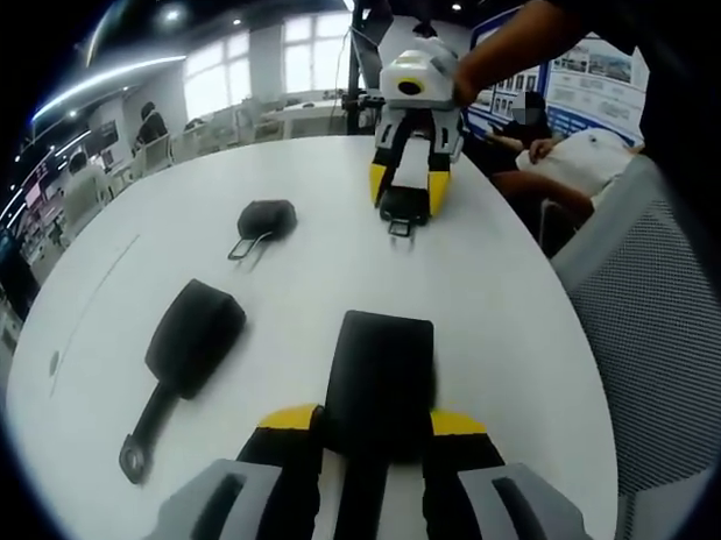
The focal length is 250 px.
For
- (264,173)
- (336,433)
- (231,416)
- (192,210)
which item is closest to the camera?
(336,433)

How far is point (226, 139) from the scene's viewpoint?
244.5 cm

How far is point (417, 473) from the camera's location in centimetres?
9.0

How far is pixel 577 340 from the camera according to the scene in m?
0.14

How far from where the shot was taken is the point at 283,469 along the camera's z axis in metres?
0.06

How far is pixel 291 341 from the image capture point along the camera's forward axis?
15.2 centimetres

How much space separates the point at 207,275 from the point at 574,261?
0.37 meters

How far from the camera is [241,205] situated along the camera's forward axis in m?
0.30

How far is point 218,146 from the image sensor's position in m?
2.47

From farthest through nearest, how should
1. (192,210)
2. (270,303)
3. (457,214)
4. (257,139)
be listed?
(257,139) > (192,210) > (457,214) > (270,303)

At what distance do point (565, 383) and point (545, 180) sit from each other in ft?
2.20

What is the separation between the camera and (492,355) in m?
0.14

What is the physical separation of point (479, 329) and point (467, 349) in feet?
0.07

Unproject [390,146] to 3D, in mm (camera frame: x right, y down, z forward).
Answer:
(34, -144, 258)

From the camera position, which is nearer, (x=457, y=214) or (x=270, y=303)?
(x=270, y=303)

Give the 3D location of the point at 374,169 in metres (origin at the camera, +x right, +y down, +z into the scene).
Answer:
(0.015, -0.116, 0.267)

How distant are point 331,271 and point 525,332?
16.1 centimetres

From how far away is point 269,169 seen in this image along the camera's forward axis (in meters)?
0.41

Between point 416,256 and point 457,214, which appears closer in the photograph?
point 416,256

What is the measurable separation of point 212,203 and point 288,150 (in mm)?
262

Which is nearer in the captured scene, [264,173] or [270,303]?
[270,303]

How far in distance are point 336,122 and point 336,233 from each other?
2037 millimetres

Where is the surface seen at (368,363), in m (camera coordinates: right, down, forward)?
(0.003, 0.041, 0.103)
